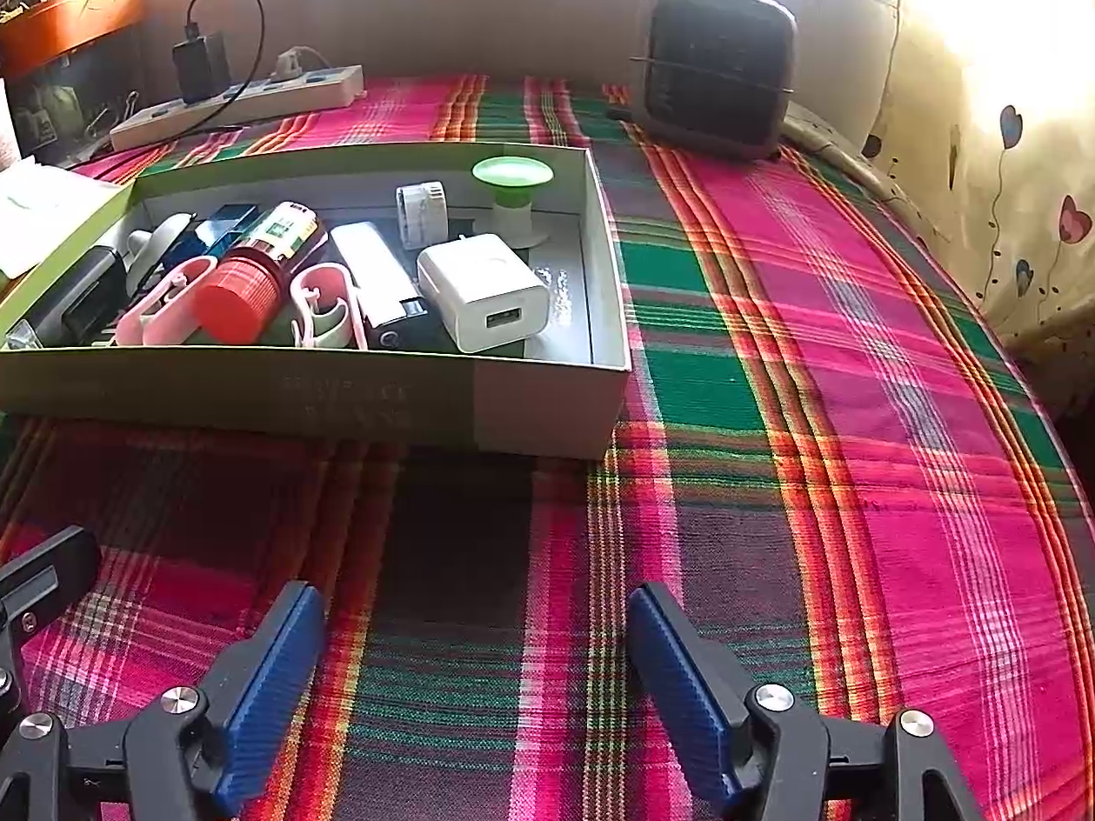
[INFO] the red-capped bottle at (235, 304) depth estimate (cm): 16
